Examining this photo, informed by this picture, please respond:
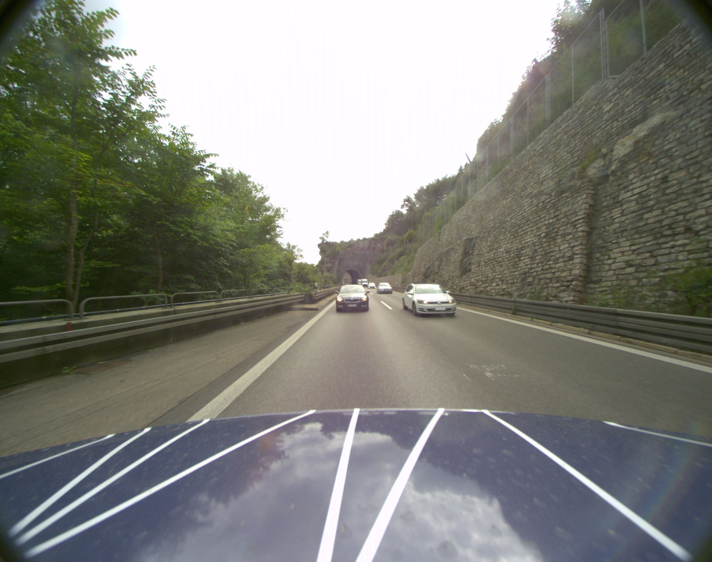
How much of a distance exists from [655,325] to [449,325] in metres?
4.94

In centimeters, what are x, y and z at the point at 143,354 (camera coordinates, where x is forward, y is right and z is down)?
(595, -509, 167)

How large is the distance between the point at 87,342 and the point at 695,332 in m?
11.5

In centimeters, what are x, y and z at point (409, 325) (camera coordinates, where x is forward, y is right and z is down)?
(928, 192, 155)

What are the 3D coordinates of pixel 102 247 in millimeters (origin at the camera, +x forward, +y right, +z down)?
(9851, -10053, -1410)

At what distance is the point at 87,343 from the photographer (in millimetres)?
4636

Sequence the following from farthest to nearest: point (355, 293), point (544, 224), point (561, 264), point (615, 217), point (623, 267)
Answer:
point (355, 293) > point (544, 224) > point (561, 264) > point (615, 217) > point (623, 267)

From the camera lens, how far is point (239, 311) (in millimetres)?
9286

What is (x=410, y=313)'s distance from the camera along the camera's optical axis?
41.6ft

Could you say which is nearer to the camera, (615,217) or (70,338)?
(70,338)

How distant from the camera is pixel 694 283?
5447 millimetres

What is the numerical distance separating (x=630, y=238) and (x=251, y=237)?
17647mm

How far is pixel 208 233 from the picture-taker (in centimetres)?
1179

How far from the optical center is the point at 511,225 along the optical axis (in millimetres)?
12572

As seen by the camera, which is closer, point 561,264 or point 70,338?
point 70,338

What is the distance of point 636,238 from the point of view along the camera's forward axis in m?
6.93

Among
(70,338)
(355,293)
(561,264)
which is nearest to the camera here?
(70,338)

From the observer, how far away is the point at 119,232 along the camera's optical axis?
912 centimetres

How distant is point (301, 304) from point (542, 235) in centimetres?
1314

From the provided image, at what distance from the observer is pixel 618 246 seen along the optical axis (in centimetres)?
739

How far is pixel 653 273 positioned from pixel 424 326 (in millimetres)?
6098

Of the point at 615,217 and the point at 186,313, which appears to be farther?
the point at 615,217

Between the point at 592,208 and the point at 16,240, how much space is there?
59.3ft
